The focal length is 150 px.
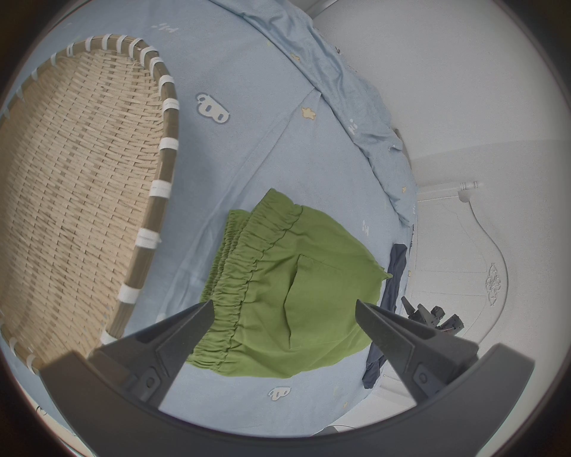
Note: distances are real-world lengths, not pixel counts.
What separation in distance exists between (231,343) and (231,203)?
0.144 m

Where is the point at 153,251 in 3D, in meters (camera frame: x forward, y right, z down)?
(0.062, -0.066, 0.011)

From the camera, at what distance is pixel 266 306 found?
0.156 metres

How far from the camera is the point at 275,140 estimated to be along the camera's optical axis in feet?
0.689

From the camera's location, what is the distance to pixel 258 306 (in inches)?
5.79

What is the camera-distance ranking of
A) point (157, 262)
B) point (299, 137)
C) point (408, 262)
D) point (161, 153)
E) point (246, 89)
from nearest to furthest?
point (161, 153) → point (157, 262) → point (246, 89) → point (299, 137) → point (408, 262)

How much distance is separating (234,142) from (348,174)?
0.274 m

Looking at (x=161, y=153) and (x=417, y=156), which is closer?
(x=161, y=153)

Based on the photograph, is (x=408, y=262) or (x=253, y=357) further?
(x=408, y=262)

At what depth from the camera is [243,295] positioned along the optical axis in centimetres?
13.4

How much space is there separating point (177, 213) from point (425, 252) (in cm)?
121.8

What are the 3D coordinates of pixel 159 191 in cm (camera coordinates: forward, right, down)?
(6.2, -6.2, -1.9)

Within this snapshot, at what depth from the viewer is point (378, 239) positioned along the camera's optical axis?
0.444m

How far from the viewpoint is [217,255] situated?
0.150 metres

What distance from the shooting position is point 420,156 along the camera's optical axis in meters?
1.141

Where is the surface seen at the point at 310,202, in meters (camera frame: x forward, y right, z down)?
(0.250, 0.042, -0.044)

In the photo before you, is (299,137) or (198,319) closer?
(198,319)

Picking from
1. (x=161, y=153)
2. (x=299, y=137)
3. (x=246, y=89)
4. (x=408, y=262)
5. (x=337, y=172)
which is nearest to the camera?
(x=161, y=153)

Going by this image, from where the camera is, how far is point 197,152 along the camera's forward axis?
0.471 feet

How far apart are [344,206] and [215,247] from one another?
10.57 inches

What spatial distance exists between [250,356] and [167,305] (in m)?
0.098

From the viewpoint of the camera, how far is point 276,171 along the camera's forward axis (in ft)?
0.688

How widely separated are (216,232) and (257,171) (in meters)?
0.093
